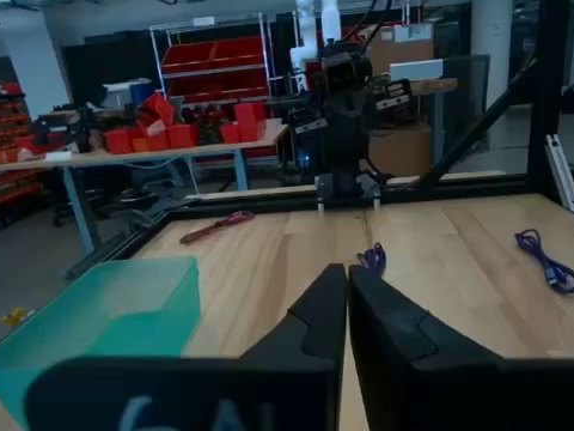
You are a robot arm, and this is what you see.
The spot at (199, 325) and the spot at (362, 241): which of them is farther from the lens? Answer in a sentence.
Of the pair the spot at (199, 325) and the spot at (362, 241), the one farther out is the spot at (362, 241).
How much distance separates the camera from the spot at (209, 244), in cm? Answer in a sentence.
The distance between the lens and the spot at (209, 244) is 66.6 centimeters.
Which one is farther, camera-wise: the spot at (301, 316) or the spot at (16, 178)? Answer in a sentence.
Between the spot at (16, 178) and the spot at (301, 316), the one that lies farther from the camera is the spot at (16, 178).
